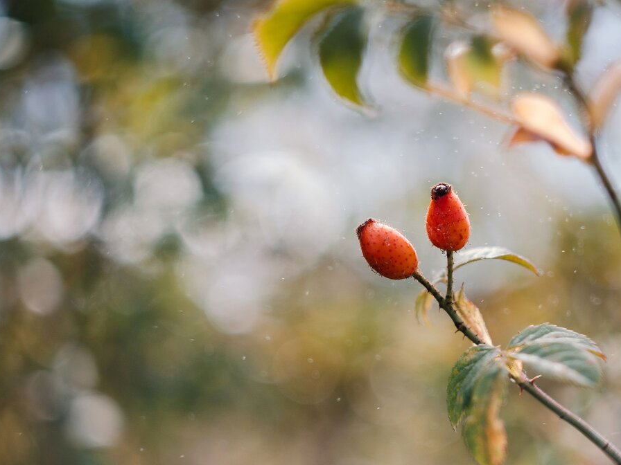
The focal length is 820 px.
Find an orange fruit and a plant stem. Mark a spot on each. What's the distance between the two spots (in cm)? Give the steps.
Orange fruit: at (447, 219), depth ≈ 23.5 cm
Plant stem: at (534, 389), depth ≈ 22.3 cm
Gap in the image plane ≈ 5.3 cm
Depth gap = 23.5 - 22.3 = 1.2 cm
Straight-line distance = √(gap in the image plane² + depth gap²) = √(5.3² + 1.2²) = 5.4 cm
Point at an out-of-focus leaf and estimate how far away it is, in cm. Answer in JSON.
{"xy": [480, 403], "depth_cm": 19.7}
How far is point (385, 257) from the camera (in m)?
0.231
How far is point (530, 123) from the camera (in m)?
0.210
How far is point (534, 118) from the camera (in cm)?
21.1
